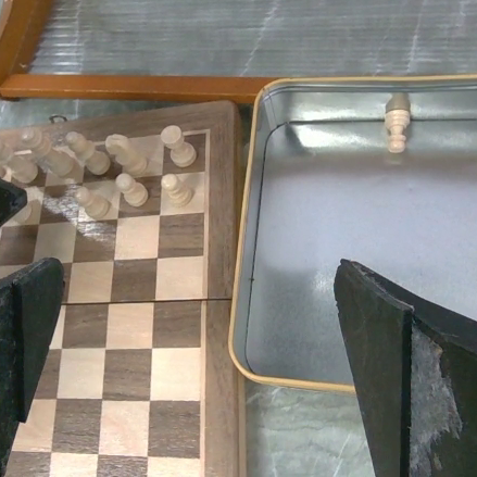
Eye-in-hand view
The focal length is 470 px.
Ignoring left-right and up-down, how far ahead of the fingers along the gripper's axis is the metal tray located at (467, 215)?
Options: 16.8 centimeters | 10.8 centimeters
10.8 centimeters

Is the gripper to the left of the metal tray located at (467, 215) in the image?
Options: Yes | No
Yes

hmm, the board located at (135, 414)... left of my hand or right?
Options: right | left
left

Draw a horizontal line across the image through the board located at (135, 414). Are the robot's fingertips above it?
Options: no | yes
yes

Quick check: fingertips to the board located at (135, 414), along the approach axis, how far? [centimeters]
0.6 centimeters.

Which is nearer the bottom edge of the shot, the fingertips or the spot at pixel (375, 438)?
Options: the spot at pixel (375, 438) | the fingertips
the spot at pixel (375, 438)

